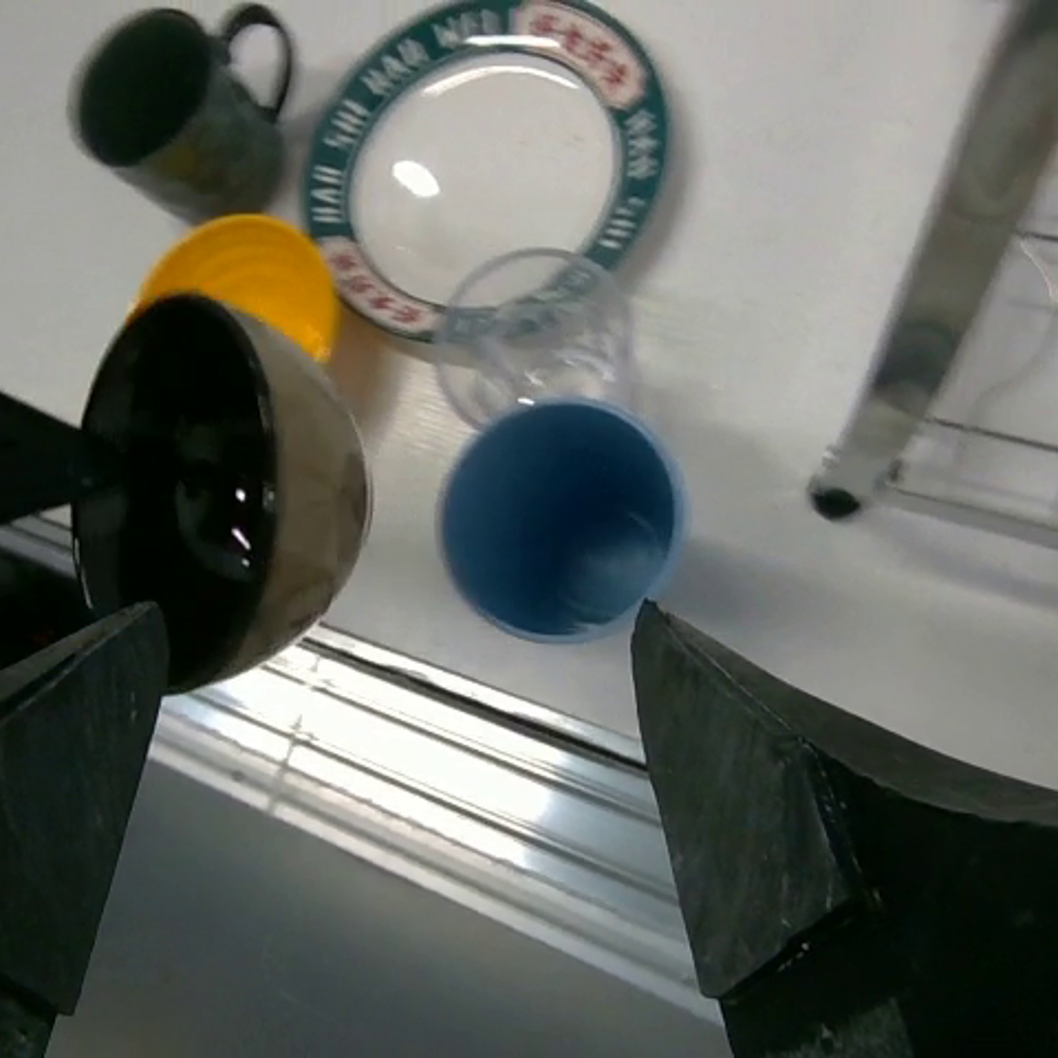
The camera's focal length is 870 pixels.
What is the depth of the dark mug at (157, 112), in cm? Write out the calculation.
True size ≈ 11.3 cm
Edge pixels: (71, 112), (278, 112)
Apparent size = 278 − 71 = 207 px
Distance from the camera = focal length × true size / apparent size = 870 × 11.3 / 207 = 47.5 cm
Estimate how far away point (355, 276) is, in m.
0.47
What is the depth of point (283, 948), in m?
0.44
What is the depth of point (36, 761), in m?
0.10
